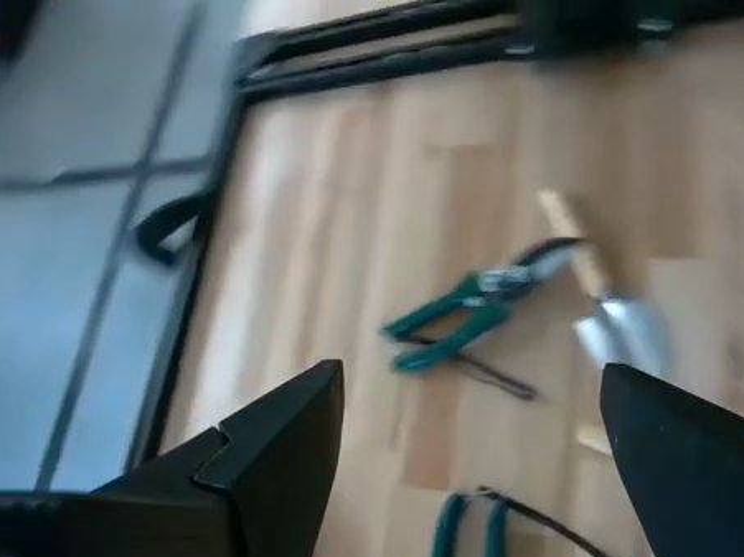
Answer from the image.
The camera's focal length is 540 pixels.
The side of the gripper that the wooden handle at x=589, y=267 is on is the right.
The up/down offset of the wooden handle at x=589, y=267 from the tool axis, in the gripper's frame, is 53 millimeters down.
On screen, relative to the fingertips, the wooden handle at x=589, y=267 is higher.
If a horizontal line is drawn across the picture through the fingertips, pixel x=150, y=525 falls below it.
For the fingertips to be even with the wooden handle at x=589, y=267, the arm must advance 273 millimeters.
